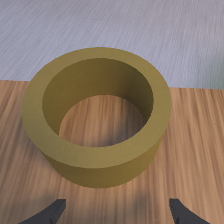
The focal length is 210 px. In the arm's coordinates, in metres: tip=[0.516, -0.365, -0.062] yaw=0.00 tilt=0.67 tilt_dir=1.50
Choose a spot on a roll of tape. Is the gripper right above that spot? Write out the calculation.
Roll of tape: pixel (82, 84)
Where the gripper would land if it went straight down: (118, 209)
Offset right in the picture ≈ -0.036 m
Offset up in the picture ≈ 0.097 m
Picture right, in the arm's axes = (cos(yaw), sin(yaw)) = (cos(0.00), sin(0.00)) = (1.000, 0.000)
Picture up, in the arm's axes = (-sin(yaw), cos(yaw)) = (0.000, 1.000)
Move = offset right * picture right + offset up * picture up = -0.036 * (1.000, 0.000) + 0.097 * (0.000, 1.000) = (-0.036, 0.097) m
Goal = tip + move = (0.516, -0.365) + (-0.036, 0.097) = (0.480, -0.268) m
Distance to move = sqrt((-0.036)^2 + 0.097^2) = 0.103 m
Lined up (within 0.02 m)? 0.103 >= 0.02, so no
